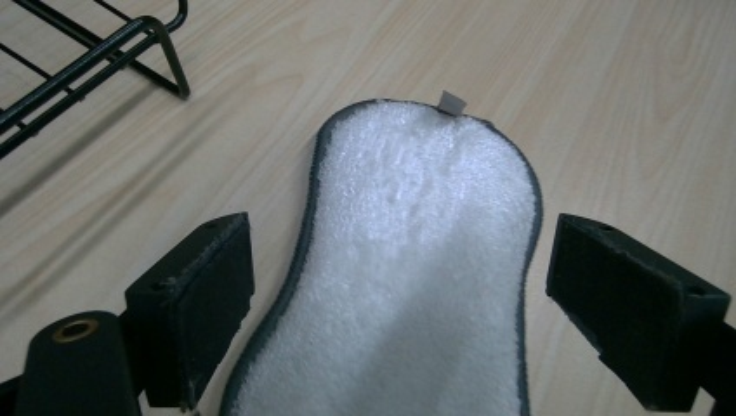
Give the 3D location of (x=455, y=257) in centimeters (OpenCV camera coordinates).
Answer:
(3.4, 1.9, 14.7)

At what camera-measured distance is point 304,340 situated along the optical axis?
0.131 meters

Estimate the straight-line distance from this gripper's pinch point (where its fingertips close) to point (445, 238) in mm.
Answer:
42

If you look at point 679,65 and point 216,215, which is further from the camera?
point 679,65

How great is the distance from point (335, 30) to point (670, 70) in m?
0.200

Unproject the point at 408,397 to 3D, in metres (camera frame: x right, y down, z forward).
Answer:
(0.014, 0.064, 0.127)

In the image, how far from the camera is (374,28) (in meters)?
0.204

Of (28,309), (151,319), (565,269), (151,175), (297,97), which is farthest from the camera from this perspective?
(297,97)

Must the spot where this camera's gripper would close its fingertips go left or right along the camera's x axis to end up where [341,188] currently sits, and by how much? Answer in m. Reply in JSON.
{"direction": "left", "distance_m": 0.021}

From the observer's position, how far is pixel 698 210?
18.3 centimetres

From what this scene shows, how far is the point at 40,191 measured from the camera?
14.4 cm

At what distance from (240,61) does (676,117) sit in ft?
0.772

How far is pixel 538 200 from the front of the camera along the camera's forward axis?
0.167 metres

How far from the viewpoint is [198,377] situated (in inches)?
2.64

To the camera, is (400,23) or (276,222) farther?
(400,23)

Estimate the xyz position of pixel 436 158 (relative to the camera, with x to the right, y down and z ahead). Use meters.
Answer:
(0.029, -0.022, 0.163)

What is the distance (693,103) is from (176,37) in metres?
0.283

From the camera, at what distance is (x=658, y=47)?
0.231 meters

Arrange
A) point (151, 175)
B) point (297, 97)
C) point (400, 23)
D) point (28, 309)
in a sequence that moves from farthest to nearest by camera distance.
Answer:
point (400, 23) > point (297, 97) > point (151, 175) > point (28, 309)

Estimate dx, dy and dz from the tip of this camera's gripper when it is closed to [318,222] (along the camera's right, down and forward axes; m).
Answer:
(-0.029, -0.002, 0.035)

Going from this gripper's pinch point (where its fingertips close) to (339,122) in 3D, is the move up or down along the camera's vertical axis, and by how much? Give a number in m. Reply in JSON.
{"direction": "up", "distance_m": 0.046}

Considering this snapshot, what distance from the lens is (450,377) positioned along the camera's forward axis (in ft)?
0.427

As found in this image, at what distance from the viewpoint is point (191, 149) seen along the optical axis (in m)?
0.160

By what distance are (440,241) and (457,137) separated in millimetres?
51

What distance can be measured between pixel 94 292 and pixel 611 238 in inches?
6.28

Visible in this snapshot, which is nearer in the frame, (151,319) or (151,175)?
(151,319)

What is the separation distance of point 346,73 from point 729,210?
0.202 meters
